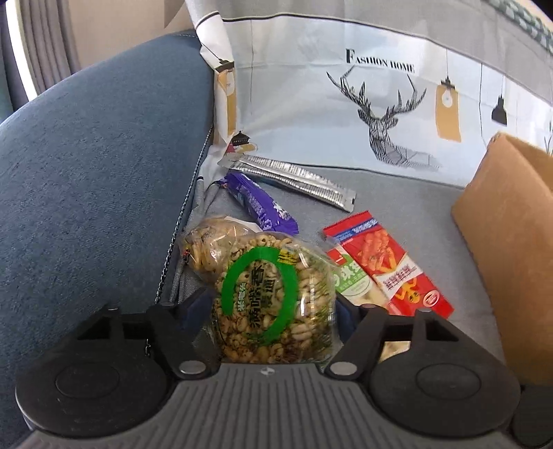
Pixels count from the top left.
Input: The spot at column 117, row 62 and the spot at column 395, row 125: which of them is farther from the lens?
Output: spot at column 395, row 125
Input: Tell me the distance from the viewpoint to the spot at column 453, row 83. Answer in centimetres. Digits only.
Output: 34.3
Input: What distance is the spot at column 347, row 153 from the camera at, in centimetres? Digits only.
Output: 35.1
